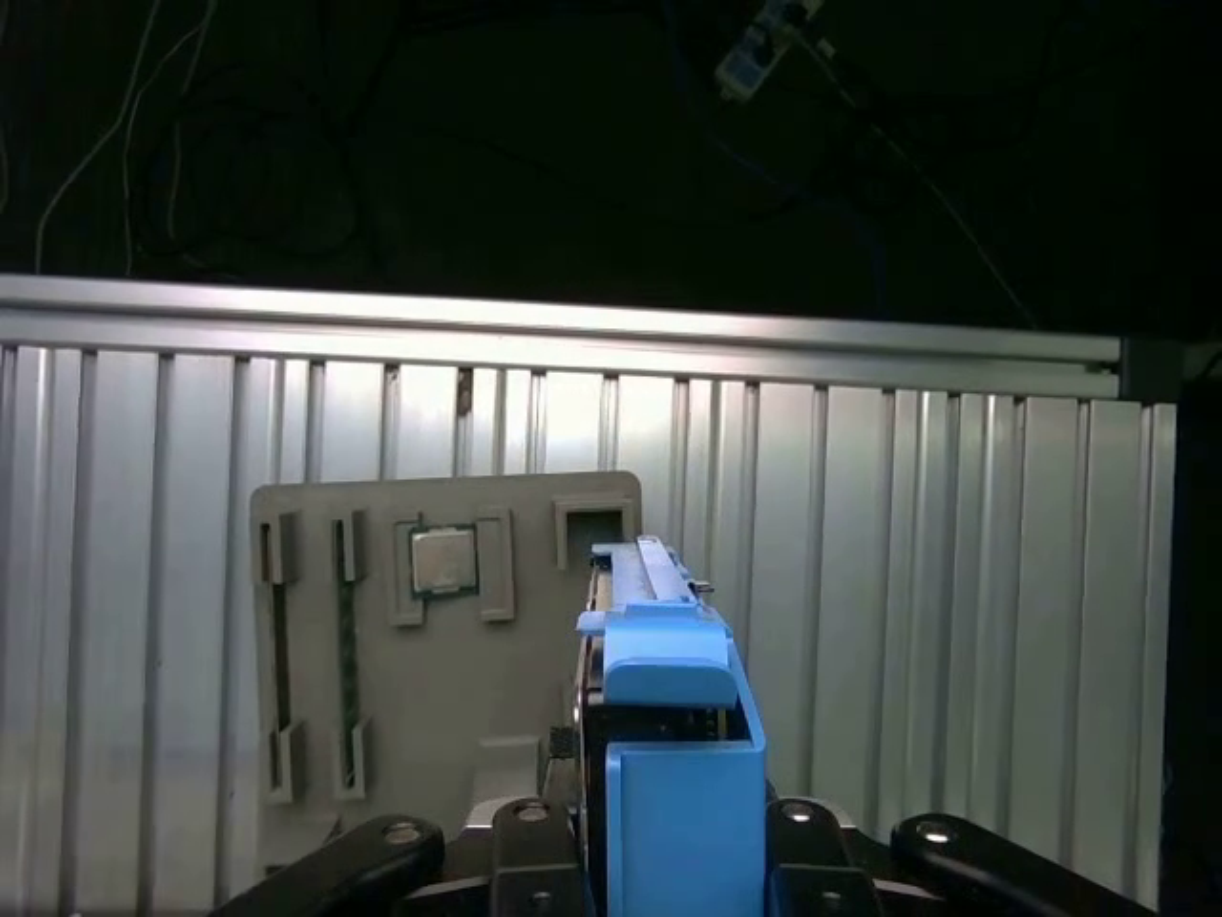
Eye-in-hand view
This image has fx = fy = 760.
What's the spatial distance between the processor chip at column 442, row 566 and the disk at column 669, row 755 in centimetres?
Around 30.5cm, point to point.
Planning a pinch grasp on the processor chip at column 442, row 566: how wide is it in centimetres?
Maybe 3.3cm.
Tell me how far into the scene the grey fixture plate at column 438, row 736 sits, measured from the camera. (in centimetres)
Approximately 40.2cm.
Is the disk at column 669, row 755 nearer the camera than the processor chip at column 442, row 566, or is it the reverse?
The disk is nearer the lens.
